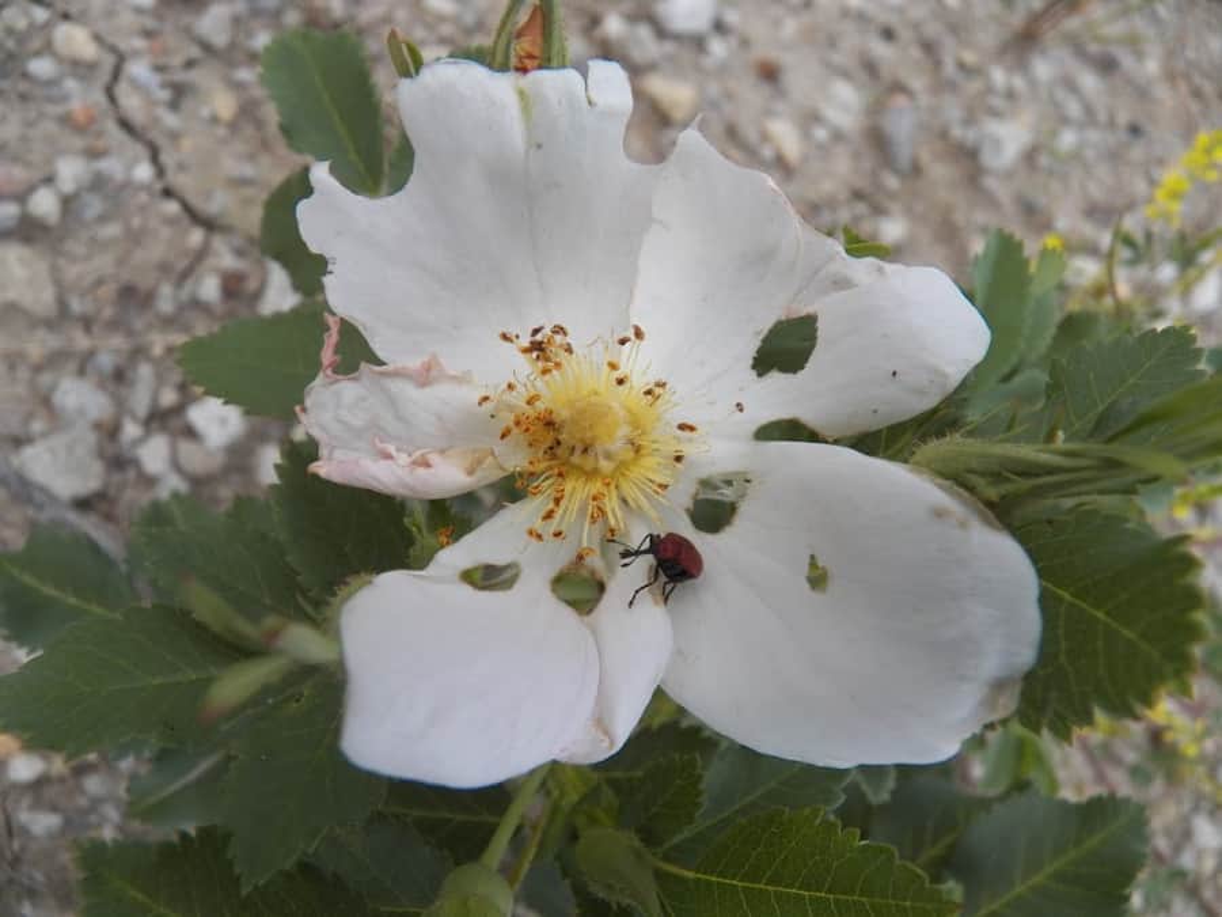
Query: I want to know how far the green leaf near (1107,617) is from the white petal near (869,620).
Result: 1.5 centimetres
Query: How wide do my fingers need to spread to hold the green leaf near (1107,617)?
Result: 1.4 centimetres
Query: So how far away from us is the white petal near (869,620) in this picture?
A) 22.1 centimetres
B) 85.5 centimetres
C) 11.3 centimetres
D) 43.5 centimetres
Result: C)
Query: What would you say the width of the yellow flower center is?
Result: 1.2 centimetres
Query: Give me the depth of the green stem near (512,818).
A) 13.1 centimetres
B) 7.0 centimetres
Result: A)
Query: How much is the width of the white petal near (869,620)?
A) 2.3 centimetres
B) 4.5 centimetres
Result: A)
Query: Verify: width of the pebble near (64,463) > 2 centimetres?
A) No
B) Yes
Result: A)
